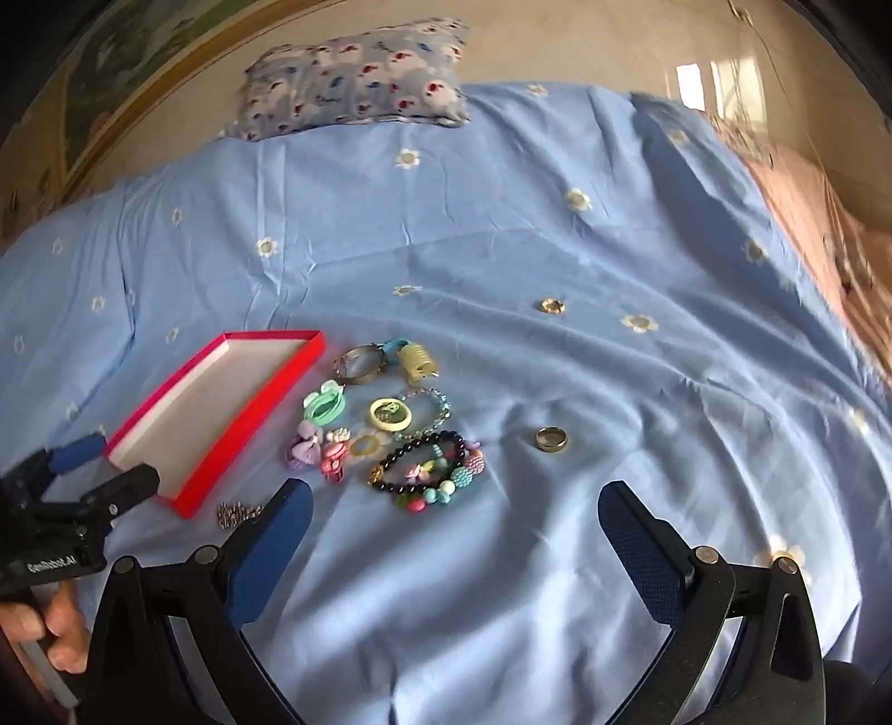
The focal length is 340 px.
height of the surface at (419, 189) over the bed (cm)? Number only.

14

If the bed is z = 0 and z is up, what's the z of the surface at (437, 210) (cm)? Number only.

10

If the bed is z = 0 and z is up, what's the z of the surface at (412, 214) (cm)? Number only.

10

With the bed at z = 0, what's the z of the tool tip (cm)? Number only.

7

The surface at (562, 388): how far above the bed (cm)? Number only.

0

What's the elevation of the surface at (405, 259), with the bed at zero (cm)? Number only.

3

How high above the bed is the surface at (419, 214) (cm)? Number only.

10

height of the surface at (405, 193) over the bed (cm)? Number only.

14

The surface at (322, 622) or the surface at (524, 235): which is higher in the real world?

surface at (524, 235)

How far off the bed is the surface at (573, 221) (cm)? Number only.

7

